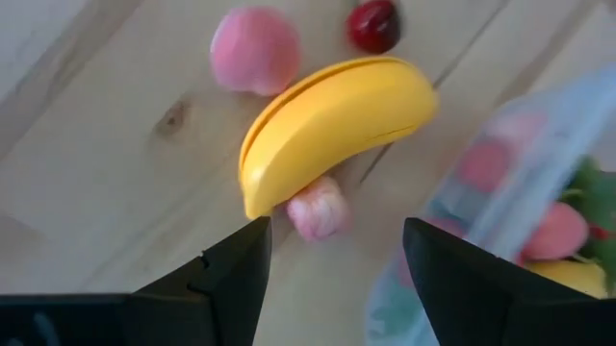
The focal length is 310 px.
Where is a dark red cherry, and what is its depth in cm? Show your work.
Position in the image: (373, 24)
Edges: (346, 26), (399, 26)
Apparent size = 399 - 346 = 53 px
Real size: about 2.2 cm
Distance from the camera = focal length * real size / apparent size = 310 * 2.2 / 53 = 12.9 cm
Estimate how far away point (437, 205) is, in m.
0.17
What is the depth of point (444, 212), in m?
0.16
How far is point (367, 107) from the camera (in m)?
0.12
